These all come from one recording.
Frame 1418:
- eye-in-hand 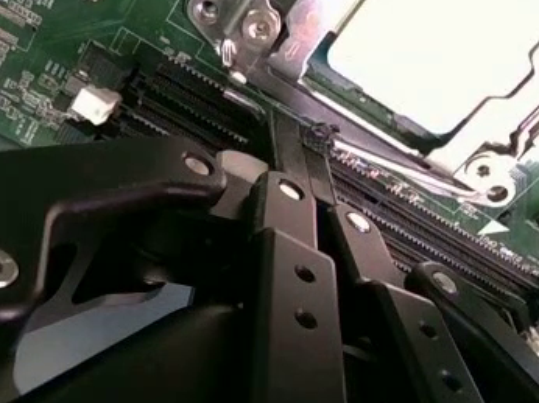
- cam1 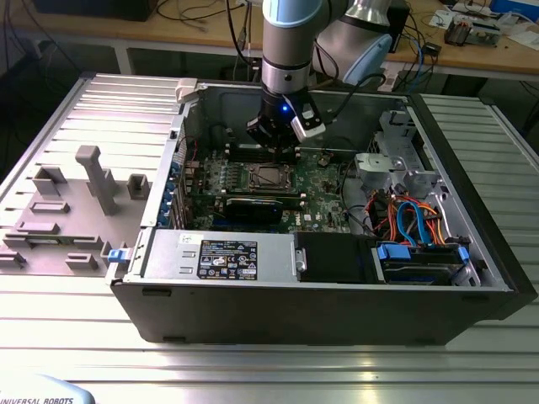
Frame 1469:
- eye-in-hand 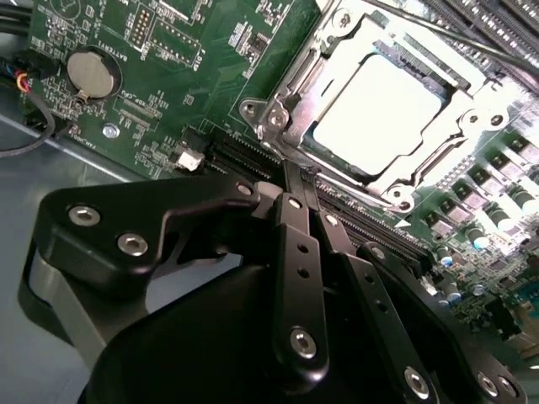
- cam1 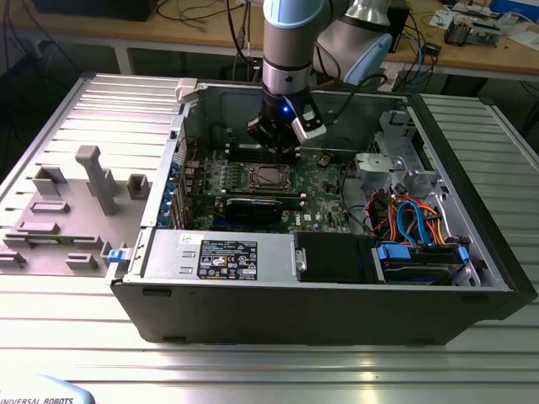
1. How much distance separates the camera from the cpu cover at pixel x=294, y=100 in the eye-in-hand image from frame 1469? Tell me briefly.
The depth is 14 centimetres.
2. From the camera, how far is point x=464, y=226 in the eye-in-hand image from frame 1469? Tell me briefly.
Close to 18 centimetres.
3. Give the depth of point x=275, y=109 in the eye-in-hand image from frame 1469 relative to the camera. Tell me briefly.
I'd say 14 centimetres.
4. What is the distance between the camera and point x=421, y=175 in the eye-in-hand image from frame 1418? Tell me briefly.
Close to 17 centimetres.
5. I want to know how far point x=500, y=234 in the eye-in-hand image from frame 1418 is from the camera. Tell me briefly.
I'd say 18 centimetres.
